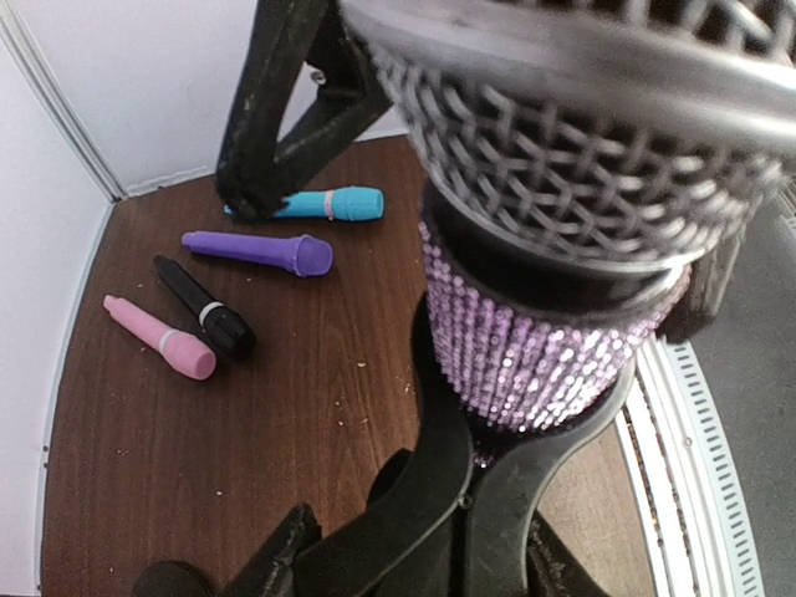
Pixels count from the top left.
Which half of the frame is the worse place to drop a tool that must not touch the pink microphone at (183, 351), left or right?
left
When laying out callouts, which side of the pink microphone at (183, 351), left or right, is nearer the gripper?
right
